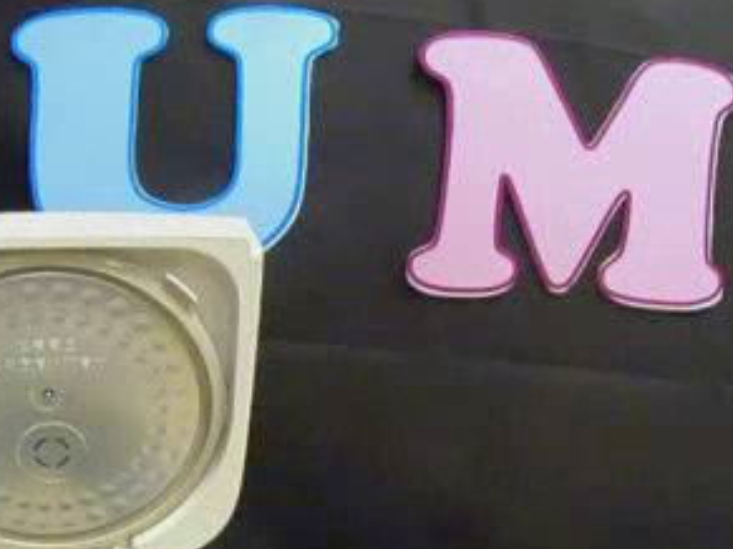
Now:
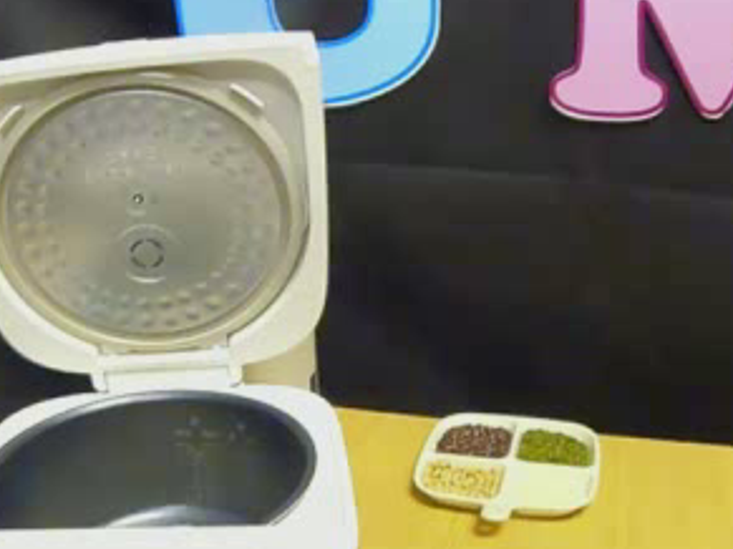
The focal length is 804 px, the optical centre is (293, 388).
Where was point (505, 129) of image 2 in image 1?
[358, 304]
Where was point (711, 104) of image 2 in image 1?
[558, 279]
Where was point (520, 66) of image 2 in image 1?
[379, 239]
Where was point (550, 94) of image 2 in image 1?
[406, 269]
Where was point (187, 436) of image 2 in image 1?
out of view
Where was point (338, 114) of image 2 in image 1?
hidden
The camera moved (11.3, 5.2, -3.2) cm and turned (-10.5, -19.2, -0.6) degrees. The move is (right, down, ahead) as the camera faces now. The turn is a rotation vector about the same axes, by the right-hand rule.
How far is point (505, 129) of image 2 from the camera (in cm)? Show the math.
Match in image 1: (358, 304)
Lens distortion: too large to triangulate
Estimated depth ≈ 72.9 cm
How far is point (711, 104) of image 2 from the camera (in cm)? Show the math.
Match in image 1: (558, 279)
Lens distortion: too large to triangulate
Estimated depth ≈ 64.8 cm
